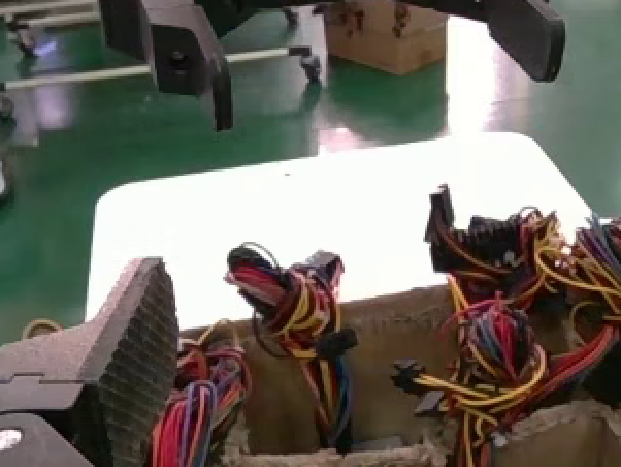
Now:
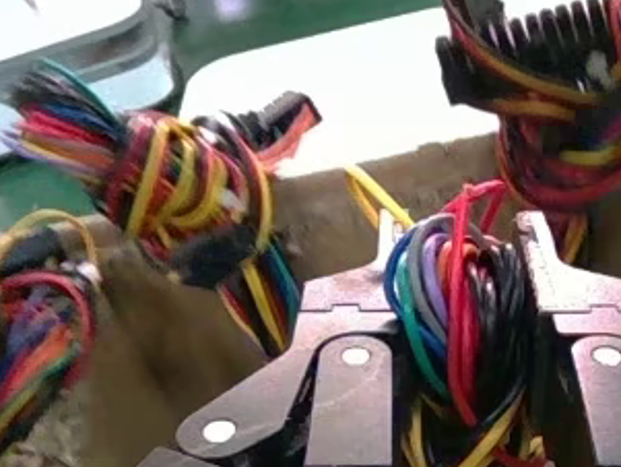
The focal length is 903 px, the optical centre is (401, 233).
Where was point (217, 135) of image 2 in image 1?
[313, 279]
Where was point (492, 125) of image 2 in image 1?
[447, 279]
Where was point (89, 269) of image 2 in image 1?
[239, 350]
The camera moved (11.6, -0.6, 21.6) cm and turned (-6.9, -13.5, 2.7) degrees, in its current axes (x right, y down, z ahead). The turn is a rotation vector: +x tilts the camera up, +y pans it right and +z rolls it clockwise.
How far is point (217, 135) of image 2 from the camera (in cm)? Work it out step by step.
In image 1: (313, 279)
Lens distortion: small
Corrected for the turn = (313, 279) rotated by (6.9, 13.5, -2.7) degrees = (527, 169)
Disparity in x = 527 - 217 = 310 px
Pixels from centre = 527 - 401 = 126 px
Depth = (focal length × move right - pixels from centre × move ahead) / disparity = (903 × 11.6 - 126 × 21.6) / 310 = (10474.8 - 2721.6) / 310 = 7753.2 / 310 = 25.0 cm
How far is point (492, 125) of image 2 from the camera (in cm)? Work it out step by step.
In image 1: (447, 279)
Lens distortion: small
Corrected for the turn = (447, 279) rotated by (6.9, 13.5, -2.7) degrees = (667, 162)
Disparity in x = 667 - 492 = 175 px
Pixels from centre = 667 - 401 = 266 px
Depth = (focal length × move right - pixels from centre × move ahead) / disparity = (903 × 11.6 - 266 × 21.6) / 175 = (10474.8 - 5745.6) / 175 = 4729.2 / 175 = 27.0 cm
